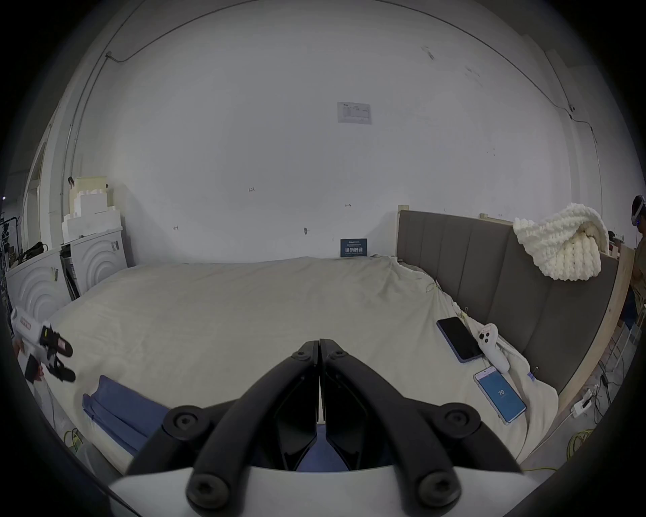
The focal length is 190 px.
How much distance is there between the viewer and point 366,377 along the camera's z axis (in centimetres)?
6.7

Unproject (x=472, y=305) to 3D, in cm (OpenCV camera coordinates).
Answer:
(46.6, 14.5, 46.7)

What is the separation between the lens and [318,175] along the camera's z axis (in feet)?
3.627

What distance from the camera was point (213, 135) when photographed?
97.8 cm

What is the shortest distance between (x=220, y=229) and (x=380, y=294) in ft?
3.544

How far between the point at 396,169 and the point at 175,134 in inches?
64.21

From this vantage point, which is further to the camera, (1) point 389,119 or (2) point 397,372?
(1) point 389,119

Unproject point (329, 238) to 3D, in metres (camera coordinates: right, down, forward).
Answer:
(0.037, -0.130, 1.215)

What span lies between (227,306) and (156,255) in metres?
1.191

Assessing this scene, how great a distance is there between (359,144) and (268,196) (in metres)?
0.666

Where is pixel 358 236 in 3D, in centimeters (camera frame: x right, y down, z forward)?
(22.5, -14.9, 122.0)

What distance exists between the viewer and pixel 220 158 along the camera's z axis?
103.1cm

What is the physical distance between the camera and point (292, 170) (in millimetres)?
1089

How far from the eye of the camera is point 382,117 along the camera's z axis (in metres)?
1.004

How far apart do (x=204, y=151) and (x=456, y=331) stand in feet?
5.279

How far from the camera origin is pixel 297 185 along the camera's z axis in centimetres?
111.8

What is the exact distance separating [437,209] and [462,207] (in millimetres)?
259

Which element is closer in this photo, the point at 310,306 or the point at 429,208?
the point at 310,306

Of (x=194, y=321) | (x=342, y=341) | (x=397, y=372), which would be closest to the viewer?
(x=397, y=372)

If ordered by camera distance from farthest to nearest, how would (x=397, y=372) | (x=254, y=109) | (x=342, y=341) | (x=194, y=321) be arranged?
1. (x=254, y=109)
2. (x=194, y=321)
3. (x=342, y=341)
4. (x=397, y=372)

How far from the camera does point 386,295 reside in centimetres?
65.7

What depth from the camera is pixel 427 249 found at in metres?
0.765

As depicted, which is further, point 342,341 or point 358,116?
point 358,116
